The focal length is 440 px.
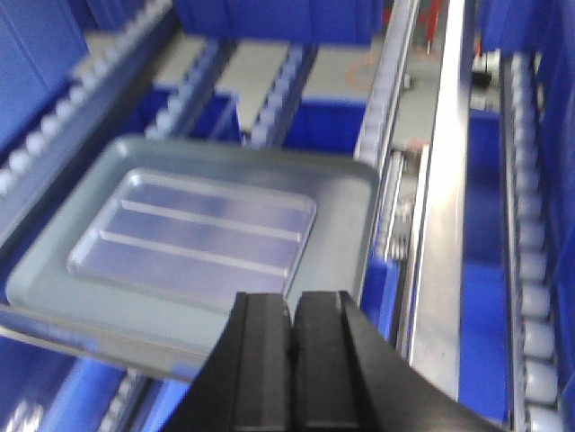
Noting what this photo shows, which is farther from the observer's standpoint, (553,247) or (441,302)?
(553,247)

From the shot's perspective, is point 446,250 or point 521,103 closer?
point 446,250

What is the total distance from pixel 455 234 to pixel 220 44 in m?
0.493

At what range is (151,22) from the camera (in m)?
0.740

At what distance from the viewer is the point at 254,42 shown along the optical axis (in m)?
0.743

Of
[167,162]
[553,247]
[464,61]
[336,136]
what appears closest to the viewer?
[553,247]

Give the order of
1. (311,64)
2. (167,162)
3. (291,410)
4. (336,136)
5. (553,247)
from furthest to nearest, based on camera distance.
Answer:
(336,136)
(311,64)
(167,162)
(553,247)
(291,410)

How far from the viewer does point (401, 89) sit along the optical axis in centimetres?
61.5

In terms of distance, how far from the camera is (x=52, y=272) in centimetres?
41.3

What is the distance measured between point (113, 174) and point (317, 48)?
38.0 cm

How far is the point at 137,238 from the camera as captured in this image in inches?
17.15

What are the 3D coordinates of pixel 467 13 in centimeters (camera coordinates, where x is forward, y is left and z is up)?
(65.3, -26.2, 27.0)

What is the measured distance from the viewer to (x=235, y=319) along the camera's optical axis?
0.101 m

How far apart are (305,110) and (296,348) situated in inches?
41.93

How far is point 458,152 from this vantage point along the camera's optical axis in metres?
0.484

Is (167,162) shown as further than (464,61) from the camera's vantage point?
No

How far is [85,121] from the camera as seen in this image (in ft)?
1.877

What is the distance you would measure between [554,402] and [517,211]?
0.191 m

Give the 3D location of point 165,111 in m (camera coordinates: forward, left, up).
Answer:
(0.642, 0.174, 0.128)

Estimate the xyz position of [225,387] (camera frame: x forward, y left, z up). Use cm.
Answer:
(7.9, 1.1, -3.3)

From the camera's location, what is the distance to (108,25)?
82.5 cm

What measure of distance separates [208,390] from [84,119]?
0.574 m

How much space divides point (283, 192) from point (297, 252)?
3.25 inches
